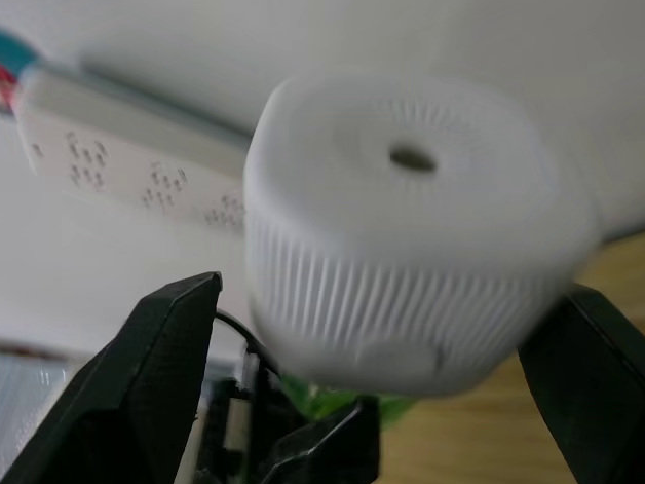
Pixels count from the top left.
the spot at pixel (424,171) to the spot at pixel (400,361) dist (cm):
3.7
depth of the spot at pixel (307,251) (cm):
6.7
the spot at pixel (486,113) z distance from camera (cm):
8.4
